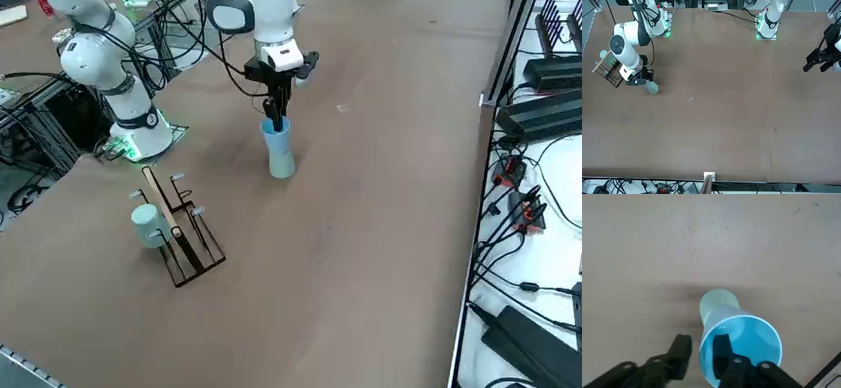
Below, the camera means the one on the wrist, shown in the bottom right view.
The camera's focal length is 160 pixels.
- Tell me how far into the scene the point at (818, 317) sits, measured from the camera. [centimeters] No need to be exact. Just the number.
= 31
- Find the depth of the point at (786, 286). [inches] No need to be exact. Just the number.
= 12
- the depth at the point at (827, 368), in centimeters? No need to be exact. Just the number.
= 33
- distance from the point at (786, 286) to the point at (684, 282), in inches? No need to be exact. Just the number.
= 8
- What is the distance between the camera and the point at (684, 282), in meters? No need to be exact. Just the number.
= 0.29
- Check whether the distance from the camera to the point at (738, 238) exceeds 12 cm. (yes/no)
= Yes
